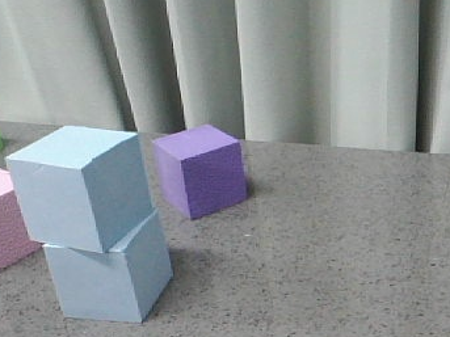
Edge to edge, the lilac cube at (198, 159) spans 7.8cm.
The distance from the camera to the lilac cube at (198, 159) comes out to 56.0cm.
